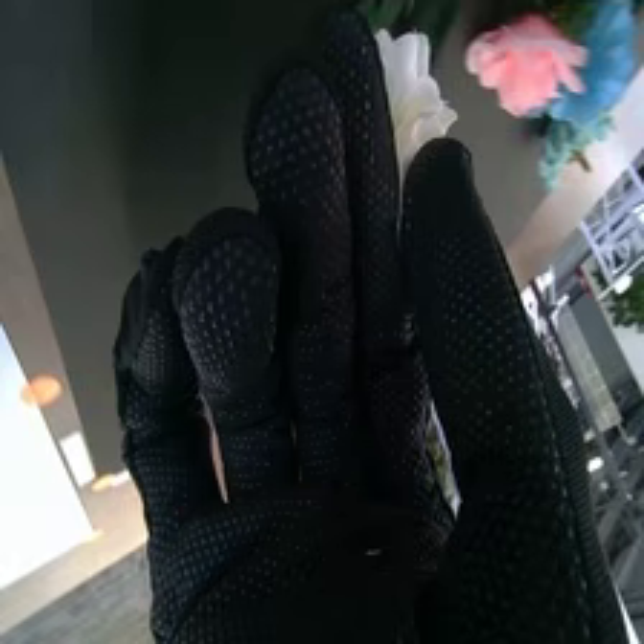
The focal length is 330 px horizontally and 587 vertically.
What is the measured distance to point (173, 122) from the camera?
0.357 feet

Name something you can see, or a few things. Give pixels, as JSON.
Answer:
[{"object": "white flower", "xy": [412, 90]}]
